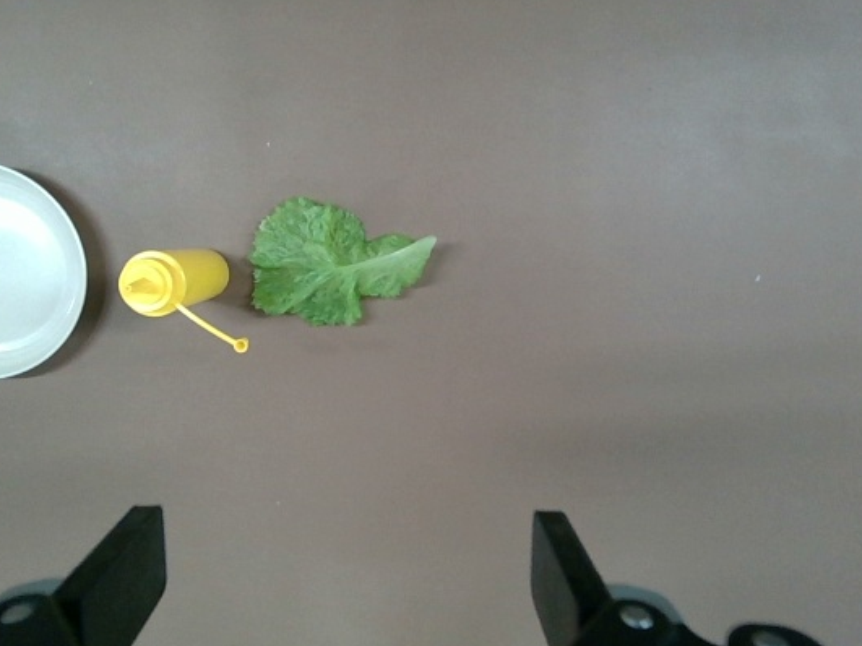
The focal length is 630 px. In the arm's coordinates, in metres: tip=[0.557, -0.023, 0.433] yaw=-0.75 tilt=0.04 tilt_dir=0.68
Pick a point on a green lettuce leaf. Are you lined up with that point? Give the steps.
Green lettuce leaf: at (327, 267)
Where the gripper would land: (377, 324)
Offset right in the picture: about -0.044 m
Offset up in the picture: about 0.056 m
Picture right, in the arm's axes = (cos(yaw), sin(yaw)) = (cos(-0.75), sin(-0.75)) = (0.732, -0.682)
Picture up, in the arm's axes = (-sin(yaw), cos(yaw)) = (0.682, 0.732)
Move = offset right * picture right + offset up * picture up = -0.044 * (0.732, -0.682) + 0.056 * (0.682, 0.732) = (0.006, 0.071) m
Target = tip + move = (0.557, -0.023) + (0.006, 0.071) = (0.563, 0.048) m
Distance to move = sqrt(0.006^2 + 0.071^2) = 0.071 m
Lined up (within 0.02 m)? 0.071 >= 0.02, so no
